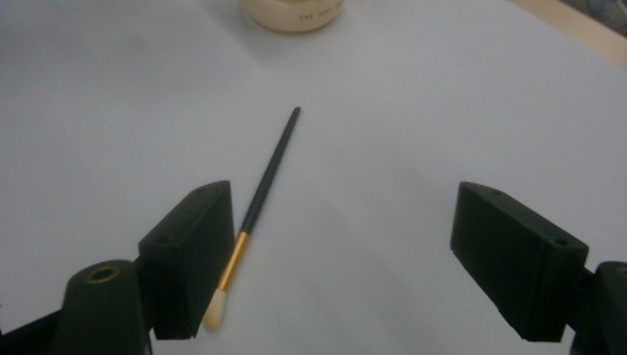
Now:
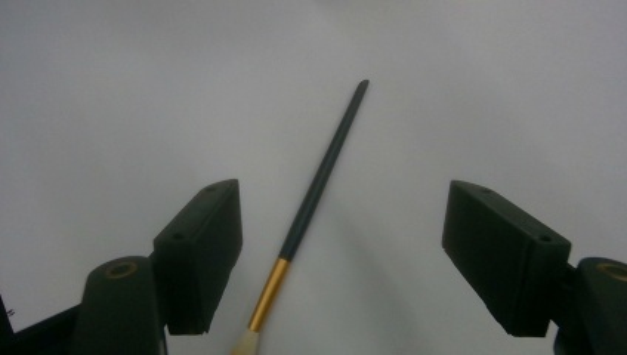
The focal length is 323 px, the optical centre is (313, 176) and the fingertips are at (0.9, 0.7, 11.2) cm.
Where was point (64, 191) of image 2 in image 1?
[55, 200]
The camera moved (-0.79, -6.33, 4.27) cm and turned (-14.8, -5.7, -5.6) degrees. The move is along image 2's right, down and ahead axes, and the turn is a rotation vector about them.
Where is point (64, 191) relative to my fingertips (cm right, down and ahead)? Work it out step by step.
In image 1: (55, 200)
Lens distortion: small
With the camera's turn undone = (55, 200) rotated by (14.8, 5.7, 5.6) degrees = (102, 94)
Parallax in y = 94 - 191 = -97 px
Pixels from centre = 94 - 176 = -82 px
Depth = (focal length * move down - pixels from centre * move ahead) / parallax = (323 * (-6.33) - (-82) * 4.27) / (-97) = (-2044.59 - (-350.14)) / (-97) = -1694.45 / (-97) = 17.5 cm
Right of the camera: about -13.7 cm
Down from the camera: about 0.8 cm
Offset = (right, down, depth) - fingertips = (-13.7, 0.8, 17.5) - (0.9, 0.7, 11.2) = (-14.6, 0.1, 6.3) cm
Would the fingertips close on that exact spot? no
